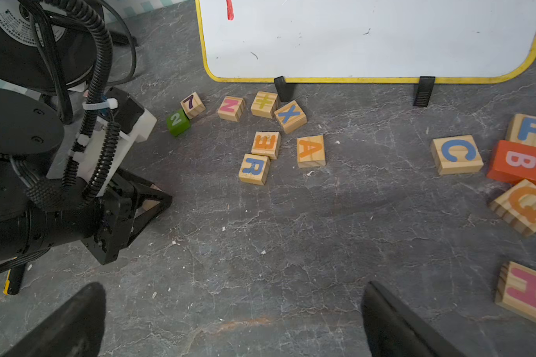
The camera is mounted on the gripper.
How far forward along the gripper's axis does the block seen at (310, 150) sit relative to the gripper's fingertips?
approx. 0.201 meters
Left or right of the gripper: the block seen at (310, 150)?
right
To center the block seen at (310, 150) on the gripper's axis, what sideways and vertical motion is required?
right: 0.083 meters, down: 0.039 meters
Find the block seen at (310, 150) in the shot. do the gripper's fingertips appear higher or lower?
lower
